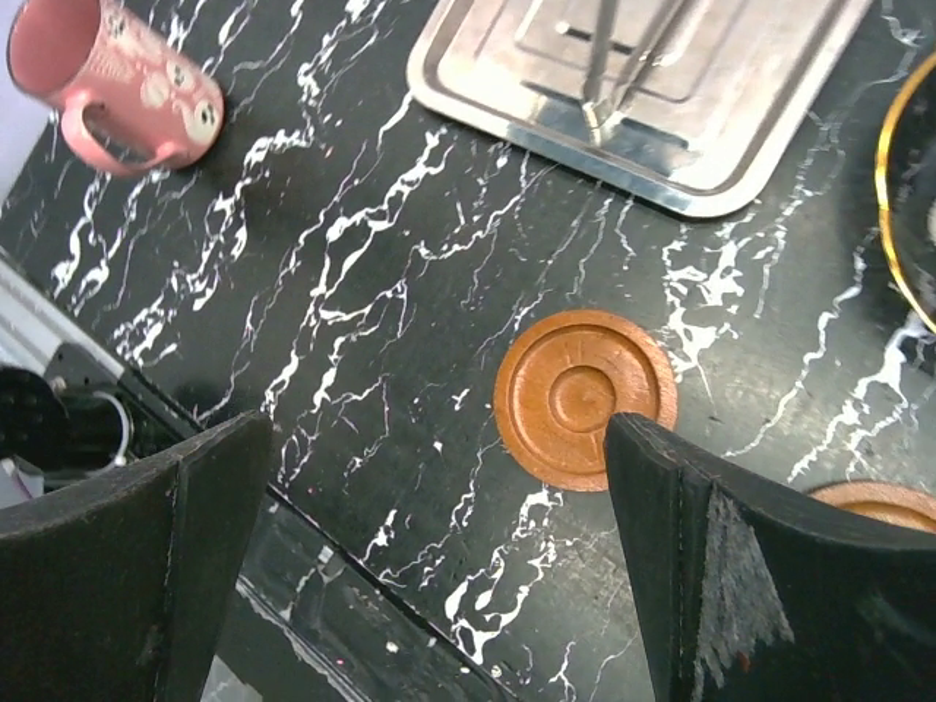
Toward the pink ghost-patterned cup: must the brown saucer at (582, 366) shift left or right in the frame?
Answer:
Left
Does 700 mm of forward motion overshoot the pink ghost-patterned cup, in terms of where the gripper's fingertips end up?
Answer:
Yep
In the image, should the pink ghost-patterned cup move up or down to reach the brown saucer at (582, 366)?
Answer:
Down
